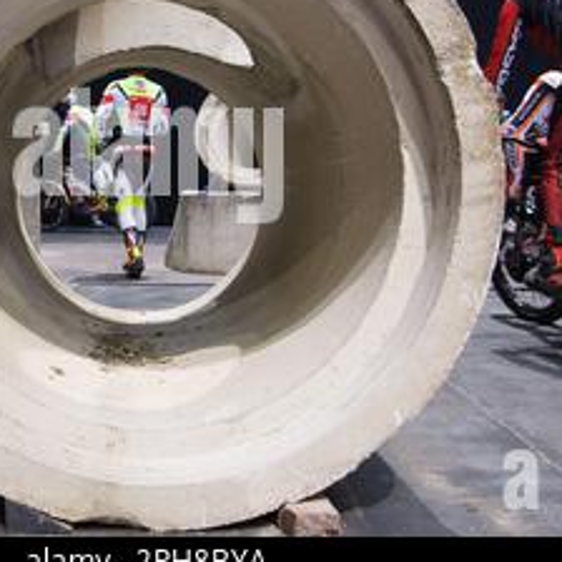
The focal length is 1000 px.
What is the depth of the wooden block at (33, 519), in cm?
211.9
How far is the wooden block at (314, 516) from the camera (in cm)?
205.1
